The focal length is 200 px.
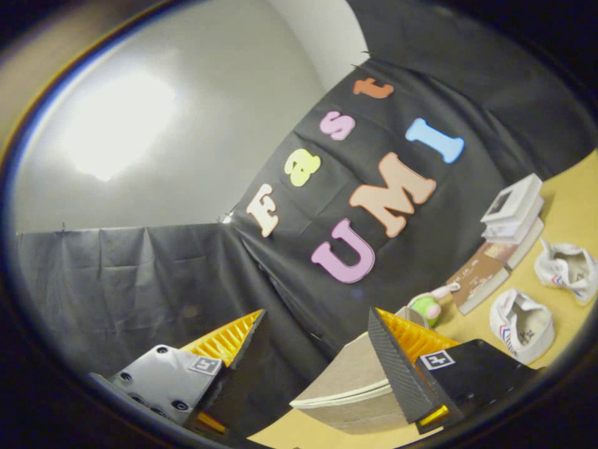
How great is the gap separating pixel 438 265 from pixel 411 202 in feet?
1.235

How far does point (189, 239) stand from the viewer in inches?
45.21

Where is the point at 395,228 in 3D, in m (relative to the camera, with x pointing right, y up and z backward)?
(0.462, -0.019, -0.908)

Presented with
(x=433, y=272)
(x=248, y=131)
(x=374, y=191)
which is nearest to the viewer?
(x=433, y=272)

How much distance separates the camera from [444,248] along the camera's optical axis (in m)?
0.777

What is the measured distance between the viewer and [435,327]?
0.426 m

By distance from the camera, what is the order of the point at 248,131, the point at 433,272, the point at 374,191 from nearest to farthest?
the point at 433,272 → the point at 374,191 → the point at 248,131

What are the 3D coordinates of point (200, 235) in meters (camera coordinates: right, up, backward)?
(-0.643, -0.074, -1.217)

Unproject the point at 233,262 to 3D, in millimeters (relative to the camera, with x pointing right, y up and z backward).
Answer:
(-392, -252, -1157)

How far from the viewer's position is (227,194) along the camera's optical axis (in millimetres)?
1580

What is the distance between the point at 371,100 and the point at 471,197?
87.7 cm

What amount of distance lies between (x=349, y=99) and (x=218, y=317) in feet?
5.336

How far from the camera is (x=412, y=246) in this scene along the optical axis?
0.863 meters

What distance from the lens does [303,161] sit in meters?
1.203

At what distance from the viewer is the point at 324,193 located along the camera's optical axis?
3.657 ft

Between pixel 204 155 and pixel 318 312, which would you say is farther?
pixel 204 155

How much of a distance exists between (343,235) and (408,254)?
356mm

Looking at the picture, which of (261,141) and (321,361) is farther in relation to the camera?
(261,141)

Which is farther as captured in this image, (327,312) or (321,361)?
(327,312)

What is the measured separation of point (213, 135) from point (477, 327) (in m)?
1.751

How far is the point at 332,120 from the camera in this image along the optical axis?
111.7cm

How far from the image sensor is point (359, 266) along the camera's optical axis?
991 millimetres

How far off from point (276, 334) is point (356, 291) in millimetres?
490
